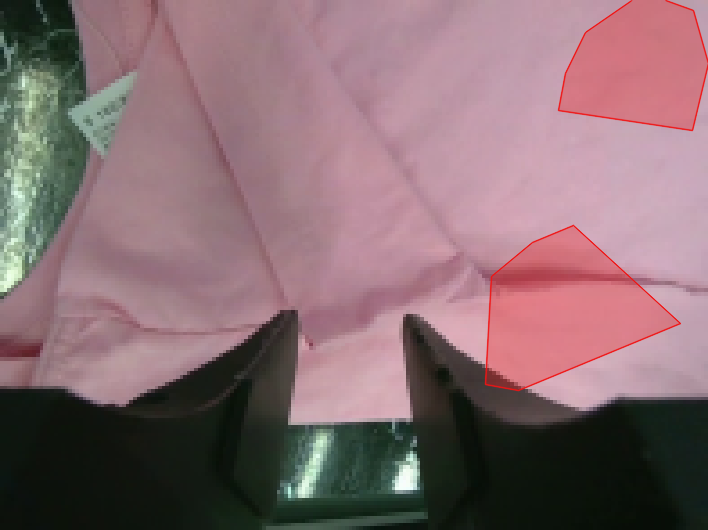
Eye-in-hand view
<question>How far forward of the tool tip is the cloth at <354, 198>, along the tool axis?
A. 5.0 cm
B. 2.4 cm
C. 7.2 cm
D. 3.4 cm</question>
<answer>C.</answer>
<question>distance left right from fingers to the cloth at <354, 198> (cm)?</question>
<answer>0.1 cm right.</answer>
